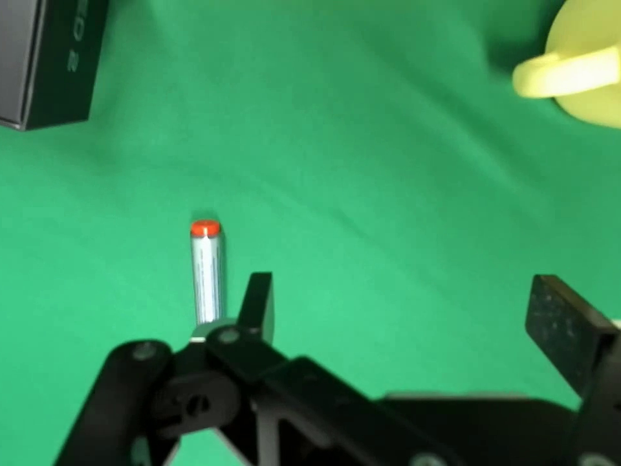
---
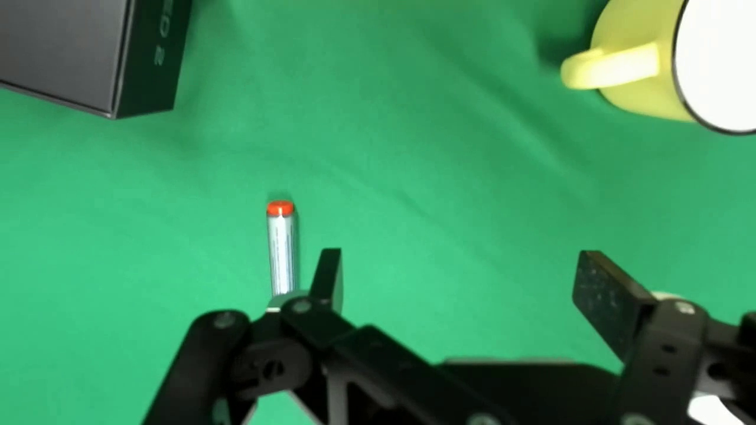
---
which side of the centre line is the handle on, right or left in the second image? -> right
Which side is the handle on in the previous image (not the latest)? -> right
